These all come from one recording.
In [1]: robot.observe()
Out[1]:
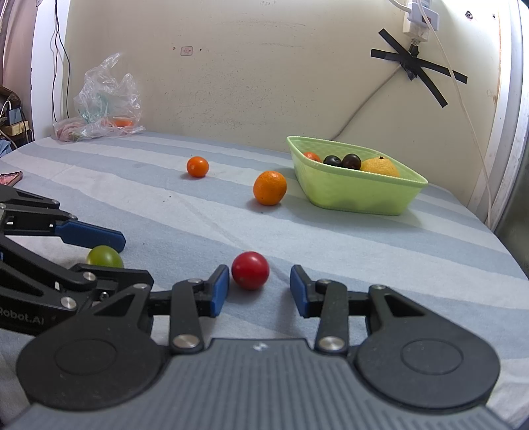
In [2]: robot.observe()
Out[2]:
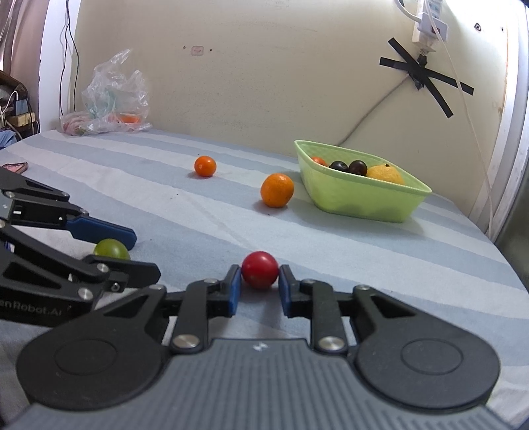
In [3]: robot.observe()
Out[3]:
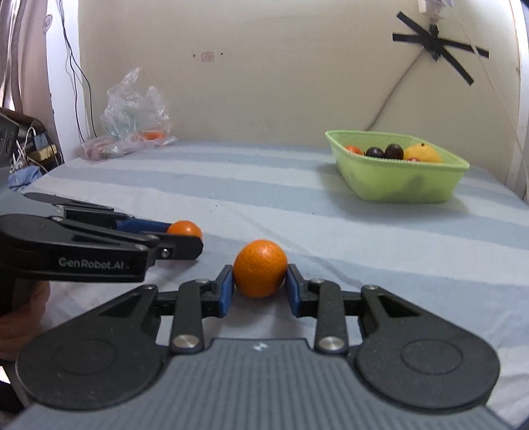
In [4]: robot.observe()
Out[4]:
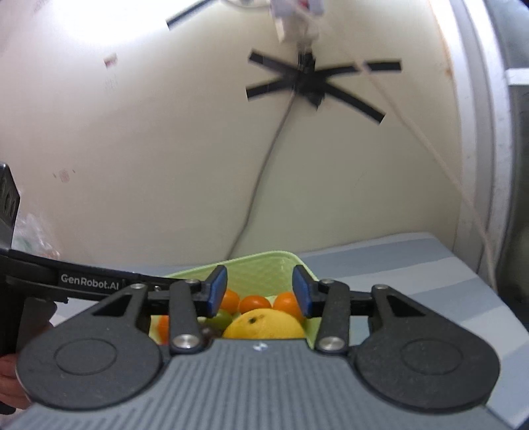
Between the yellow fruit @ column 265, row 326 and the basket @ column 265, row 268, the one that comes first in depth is the yellow fruit.
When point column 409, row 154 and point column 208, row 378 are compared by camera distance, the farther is point column 409, row 154.
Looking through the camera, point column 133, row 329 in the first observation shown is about 2.2 inches away.
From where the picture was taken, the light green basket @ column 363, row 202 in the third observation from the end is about 10.1 inches away.
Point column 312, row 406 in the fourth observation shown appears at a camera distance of 1.3 inches.
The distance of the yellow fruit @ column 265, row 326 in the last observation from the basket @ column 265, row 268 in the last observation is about 4.8 inches.
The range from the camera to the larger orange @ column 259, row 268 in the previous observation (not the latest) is 5.1 inches.
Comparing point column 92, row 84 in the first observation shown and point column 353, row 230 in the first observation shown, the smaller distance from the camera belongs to point column 353, row 230 in the first observation shown.
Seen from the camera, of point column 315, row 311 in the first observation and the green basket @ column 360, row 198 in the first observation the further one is the green basket @ column 360, row 198 in the first observation.
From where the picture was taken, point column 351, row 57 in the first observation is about 15.8 inches away.
